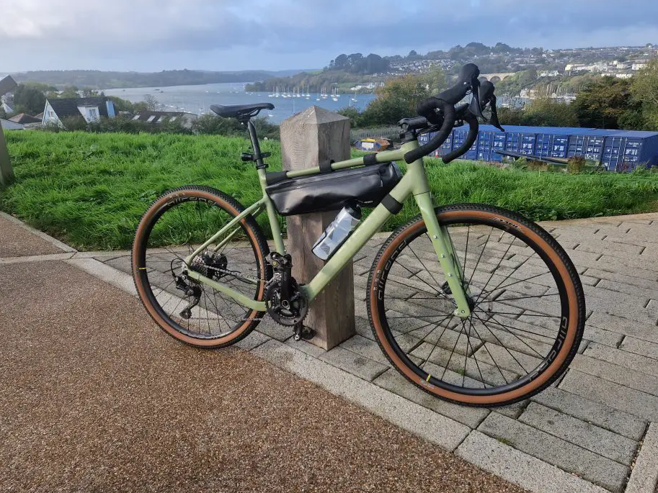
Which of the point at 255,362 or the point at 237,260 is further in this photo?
the point at 237,260

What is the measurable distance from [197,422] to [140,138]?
9793 millimetres

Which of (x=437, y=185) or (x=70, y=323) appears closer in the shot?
(x=70, y=323)

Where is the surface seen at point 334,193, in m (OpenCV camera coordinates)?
(0.02, -0.25, 2.38)

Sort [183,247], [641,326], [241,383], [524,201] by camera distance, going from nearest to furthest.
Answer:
[241,383], [641,326], [183,247], [524,201]

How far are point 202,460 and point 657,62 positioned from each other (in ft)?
184

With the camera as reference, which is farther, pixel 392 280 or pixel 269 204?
pixel 392 280

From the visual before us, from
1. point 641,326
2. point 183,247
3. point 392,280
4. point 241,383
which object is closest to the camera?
point 241,383

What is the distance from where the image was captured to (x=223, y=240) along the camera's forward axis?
9.32 ft

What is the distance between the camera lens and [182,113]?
1634cm

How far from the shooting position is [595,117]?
49.3 metres

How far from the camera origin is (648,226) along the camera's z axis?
5.19 meters

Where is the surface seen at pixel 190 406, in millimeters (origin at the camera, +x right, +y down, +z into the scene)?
(-673, 778, 2443)

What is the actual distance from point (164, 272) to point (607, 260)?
3.72m

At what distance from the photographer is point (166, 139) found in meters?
10.7

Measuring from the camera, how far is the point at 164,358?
2916mm

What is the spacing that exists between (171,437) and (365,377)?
974 millimetres

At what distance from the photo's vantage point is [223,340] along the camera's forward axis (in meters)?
2.90

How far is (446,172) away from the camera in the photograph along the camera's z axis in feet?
24.6

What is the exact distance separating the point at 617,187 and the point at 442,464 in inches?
232

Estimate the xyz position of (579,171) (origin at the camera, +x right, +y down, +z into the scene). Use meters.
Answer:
(6.72, -2.01, 13.45)

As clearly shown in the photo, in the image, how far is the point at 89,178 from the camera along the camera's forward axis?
7.46 meters

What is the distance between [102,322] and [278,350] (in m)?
1.30
